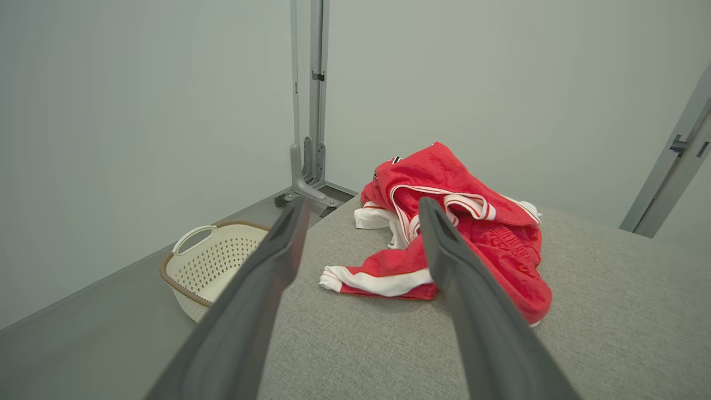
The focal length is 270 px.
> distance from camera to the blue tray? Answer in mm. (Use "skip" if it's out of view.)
skip
> Quick one: depth of point (578, 79)? Answer in mm.
Estimated at 611 millimeters.
> Point to the garment. (Use "skip" if it's out of view.)
(472, 234)
